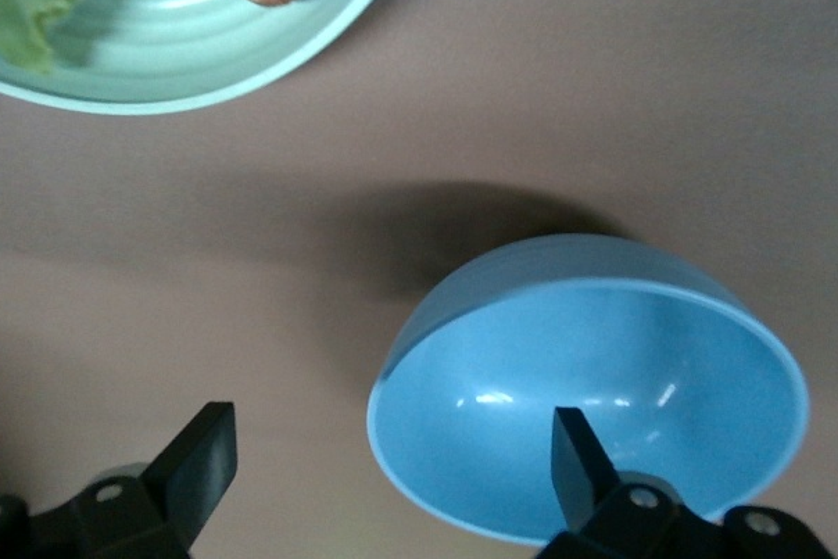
The plate located at 151,49 sits, compared with the blue bowl located at 598,323, to the left in the photo.
The vertical direction in the picture that takes the blue bowl located at 598,323 to the plate located at 151,49 is up.
